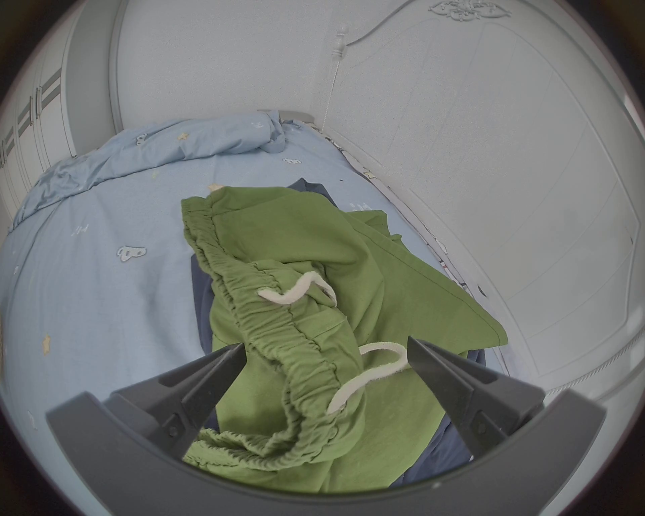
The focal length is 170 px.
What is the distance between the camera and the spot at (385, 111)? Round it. 40 cm.
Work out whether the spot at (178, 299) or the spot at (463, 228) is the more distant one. The spot at (463, 228) is farther.
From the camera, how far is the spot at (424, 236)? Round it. I'd say 34 cm.
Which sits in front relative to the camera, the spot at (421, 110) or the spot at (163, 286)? The spot at (163, 286) is in front.
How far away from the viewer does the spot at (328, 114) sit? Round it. The depth is 71 cm.
